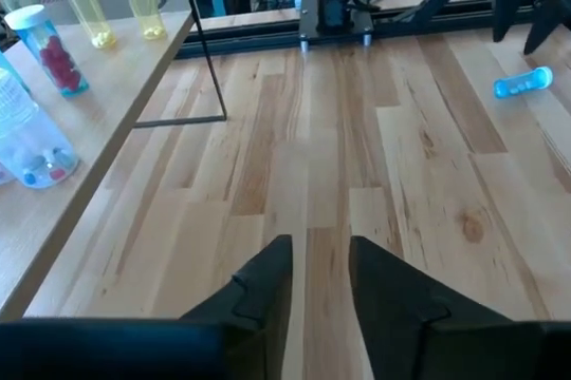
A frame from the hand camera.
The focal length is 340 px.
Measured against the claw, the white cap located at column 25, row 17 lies left.
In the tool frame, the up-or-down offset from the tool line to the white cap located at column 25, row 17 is 90 mm up.
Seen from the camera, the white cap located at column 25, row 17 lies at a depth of 237 mm.
